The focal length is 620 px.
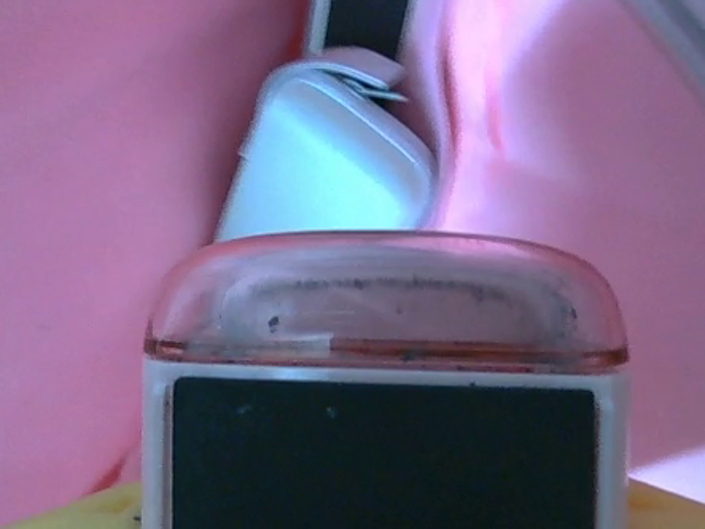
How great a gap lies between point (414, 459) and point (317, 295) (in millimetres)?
21

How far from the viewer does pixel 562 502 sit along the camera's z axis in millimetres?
66

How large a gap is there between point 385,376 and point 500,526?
0.067 feet

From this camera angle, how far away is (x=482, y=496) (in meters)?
0.068

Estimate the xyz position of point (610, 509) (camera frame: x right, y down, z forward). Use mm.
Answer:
(28, 27, 66)

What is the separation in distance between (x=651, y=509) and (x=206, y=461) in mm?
55

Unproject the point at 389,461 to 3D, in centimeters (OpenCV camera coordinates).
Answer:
(0.4, 2.2, 6.9)

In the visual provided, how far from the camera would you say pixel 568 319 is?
70 mm

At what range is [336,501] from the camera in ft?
0.225

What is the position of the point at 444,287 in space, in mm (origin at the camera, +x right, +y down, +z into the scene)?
(11, 3, 71)

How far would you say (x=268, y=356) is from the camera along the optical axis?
71 mm

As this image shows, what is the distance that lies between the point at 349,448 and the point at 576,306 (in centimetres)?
3.0

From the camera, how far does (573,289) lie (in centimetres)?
7.1

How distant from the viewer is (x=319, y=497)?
0.069 meters

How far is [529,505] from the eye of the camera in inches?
2.63

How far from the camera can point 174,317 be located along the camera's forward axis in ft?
0.240

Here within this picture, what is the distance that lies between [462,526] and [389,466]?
0.010 meters

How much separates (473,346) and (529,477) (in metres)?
0.015
